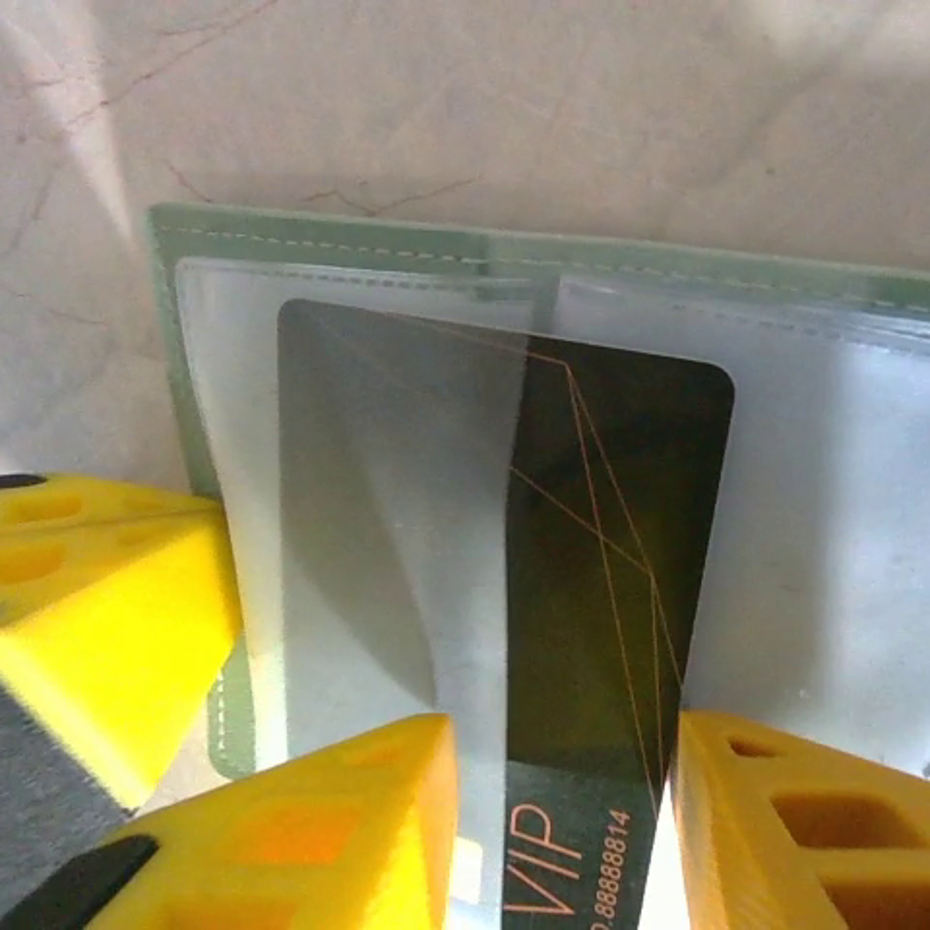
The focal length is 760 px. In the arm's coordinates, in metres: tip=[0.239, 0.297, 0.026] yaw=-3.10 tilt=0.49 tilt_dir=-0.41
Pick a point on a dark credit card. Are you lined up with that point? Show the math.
Dark credit card: pixel (605, 564)
Going straight down, the gripper lands at: (585, 722)
Gap right in the image: about 0.003 m
Gap up in the image: about 0.023 m
Image right, in the arm's axes = (cos(yaw), sin(yaw)) = (cos(-3.10), sin(-3.10)) = (-0.999, -0.042)
Image up, in the arm's axes = (-sin(yaw), cos(yaw)) = (0.042, -0.999)
Move = gap right * image right + gap up * image up = 0.003 * (-0.999, -0.042) + 0.023 * (0.042, -0.999) = (-0.002, -0.023) m
New position = tip + move = (0.239, 0.297) + (-0.002, -0.023) = (0.237, 0.274) m
Distance to move = sqrt((-0.002)^2 + (-0.023)^2) = 0.023 m
Lined up (within 0.02 m)? 0.023 >= 0.02, so no
